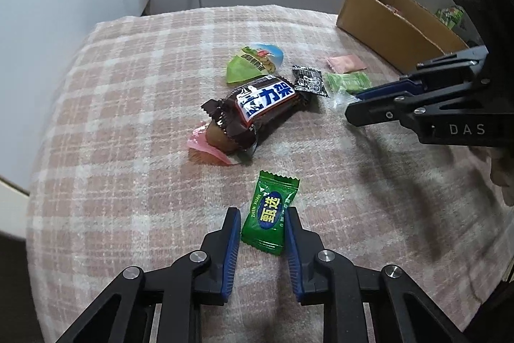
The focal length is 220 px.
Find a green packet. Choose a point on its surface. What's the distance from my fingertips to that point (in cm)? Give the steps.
Where the fingertips would meet: pixel (261, 214), depth ≈ 13.1 cm
Green packet: pixel (263, 230), depth ≈ 11.8 cm
Forward = object depth − fingertip depth = 11.8 − 13.1 = -1.3 cm
Right of the fingertips ≈ 0.1 cm
Down from the fingertips ≈ 0.6 cm
Straight-line distance = √(forward² + right² + down²) = √((-1.3)² + 0.1² + 0.6²) = 1.4 cm
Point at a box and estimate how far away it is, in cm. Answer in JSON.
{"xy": [408, 38], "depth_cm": 17.8}
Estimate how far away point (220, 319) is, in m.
0.097
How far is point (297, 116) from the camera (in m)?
0.166
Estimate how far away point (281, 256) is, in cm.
11.8
